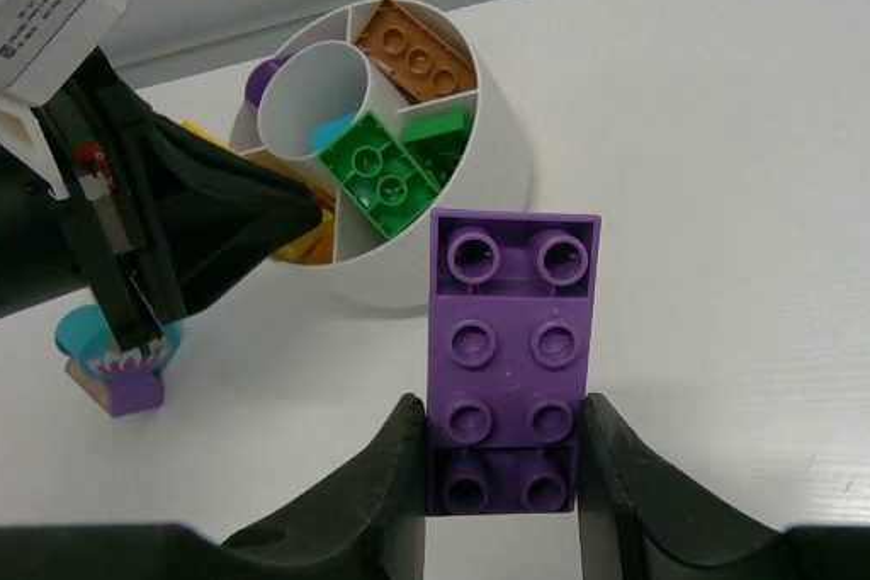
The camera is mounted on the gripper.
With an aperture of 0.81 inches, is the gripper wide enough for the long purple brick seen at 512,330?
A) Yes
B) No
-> B)
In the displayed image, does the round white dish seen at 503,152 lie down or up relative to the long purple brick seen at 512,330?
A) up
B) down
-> A)
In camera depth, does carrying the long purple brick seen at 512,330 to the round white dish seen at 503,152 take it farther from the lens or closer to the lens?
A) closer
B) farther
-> B)
